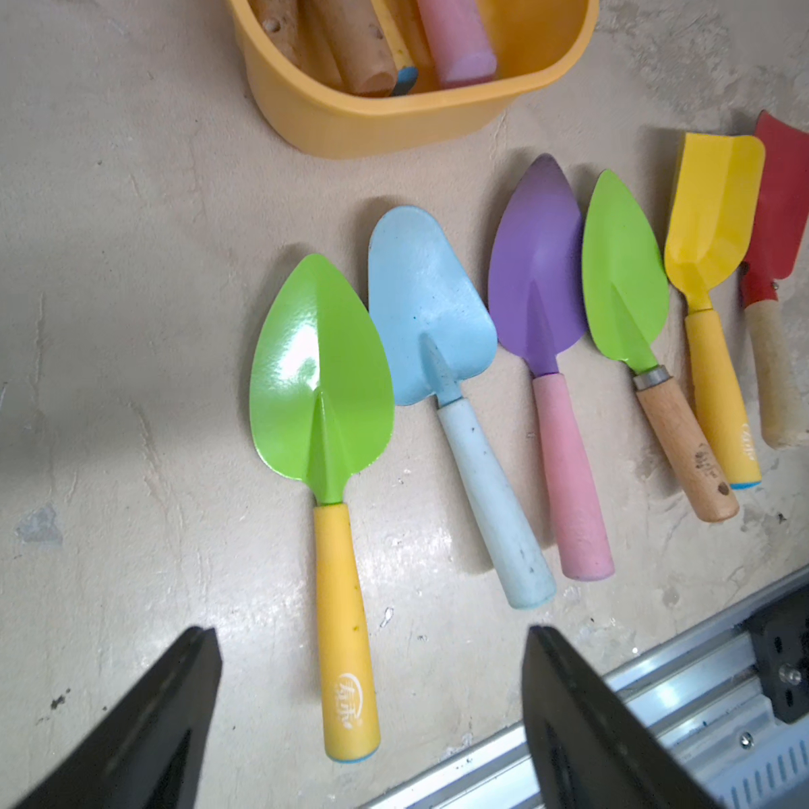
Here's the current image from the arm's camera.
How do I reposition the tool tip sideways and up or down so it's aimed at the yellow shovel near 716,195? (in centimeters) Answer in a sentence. You point straight at the yellow shovel near 716,195 after moving 20.9 cm to the right and 6.4 cm up.
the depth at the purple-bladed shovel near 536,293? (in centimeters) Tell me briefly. The purple-bladed shovel near 536,293 sits 25.5 cm from the camera.
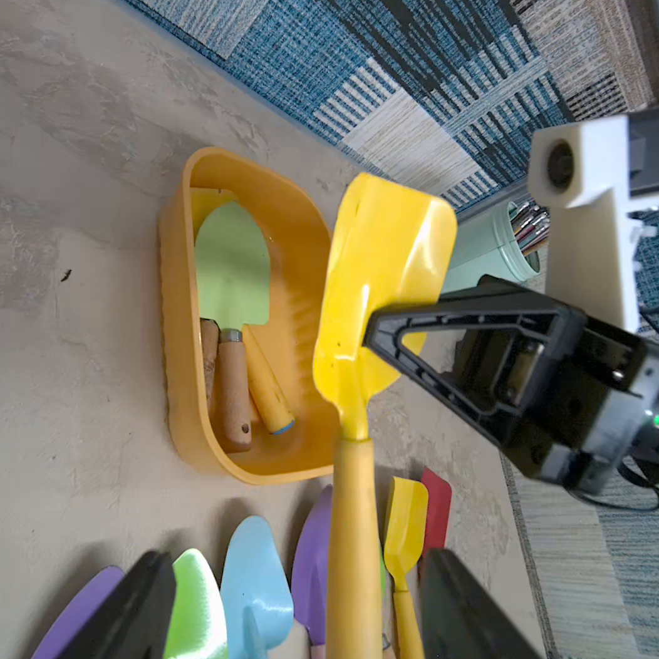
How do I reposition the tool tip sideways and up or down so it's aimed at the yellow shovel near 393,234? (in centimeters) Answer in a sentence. You point straight at the yellow shovel near 393,234 after moving 3.8 cm to the right and 4.4 cm up.
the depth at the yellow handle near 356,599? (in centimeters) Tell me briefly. The yellow handle near 356,599 sits 16.8 cm from the camera.
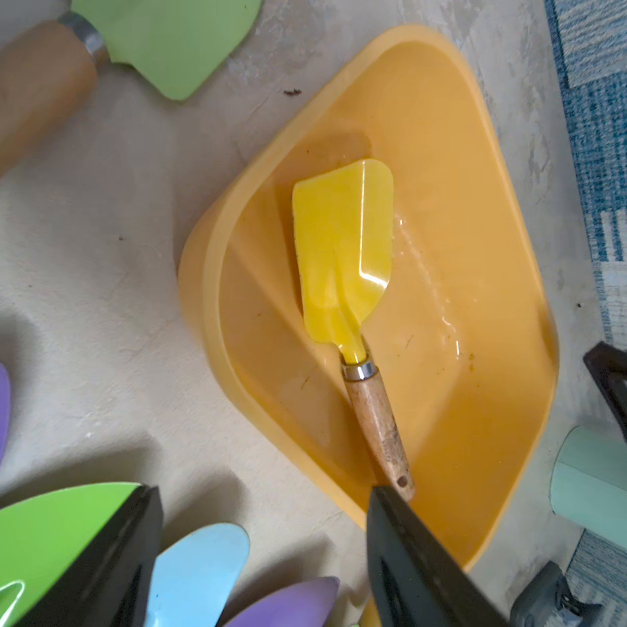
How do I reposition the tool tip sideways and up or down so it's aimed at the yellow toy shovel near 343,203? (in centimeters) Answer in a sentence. You point straight at the yellow toy shovel near 343,203 after moving 3.5 cm to the right and 5.4 cm up.
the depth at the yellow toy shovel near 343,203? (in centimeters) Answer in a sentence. The yellow toy shovel near 343,203 sits 16.0 cm from the camera.
